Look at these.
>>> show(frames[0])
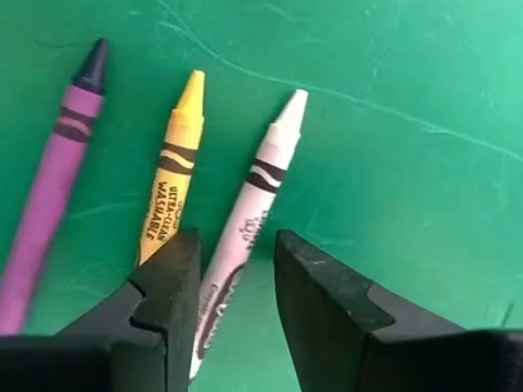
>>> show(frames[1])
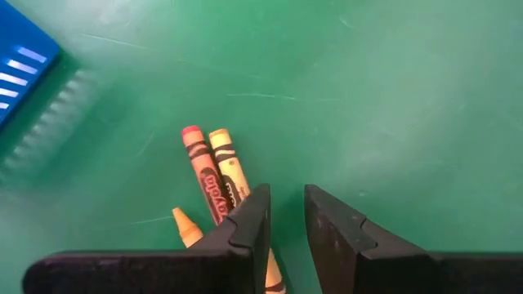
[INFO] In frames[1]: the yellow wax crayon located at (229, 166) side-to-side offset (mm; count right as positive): -25
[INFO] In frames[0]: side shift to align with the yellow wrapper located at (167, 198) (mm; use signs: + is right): -20
